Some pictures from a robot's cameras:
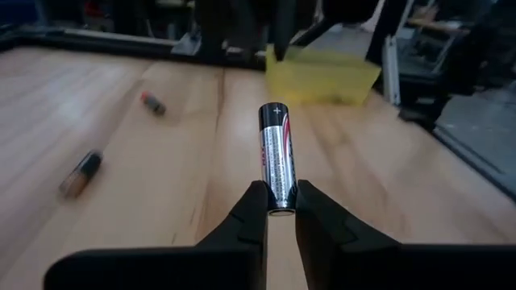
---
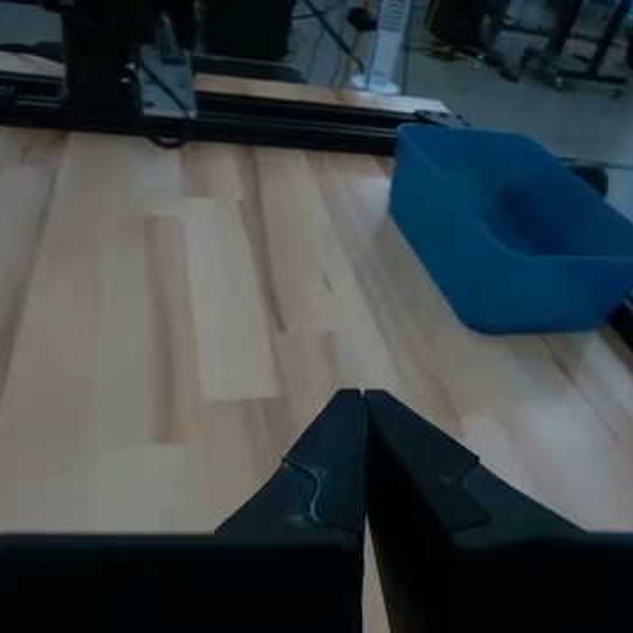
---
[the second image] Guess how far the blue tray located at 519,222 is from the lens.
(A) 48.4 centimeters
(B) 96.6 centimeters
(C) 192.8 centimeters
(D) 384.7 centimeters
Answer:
(A)
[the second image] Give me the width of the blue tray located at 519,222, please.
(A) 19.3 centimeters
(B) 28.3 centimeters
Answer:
(A)
